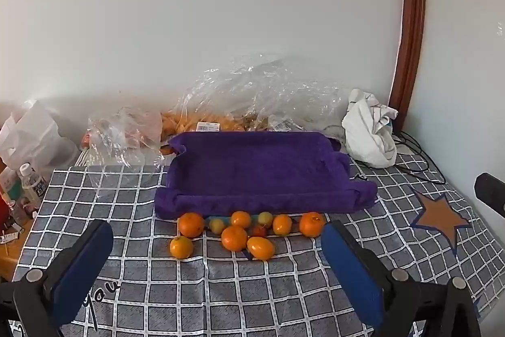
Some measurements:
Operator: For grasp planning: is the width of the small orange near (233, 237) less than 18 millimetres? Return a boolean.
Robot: False
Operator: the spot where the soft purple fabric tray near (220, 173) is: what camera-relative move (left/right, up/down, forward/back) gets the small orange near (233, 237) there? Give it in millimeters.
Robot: 18 left, then 80 up, then 149 forward
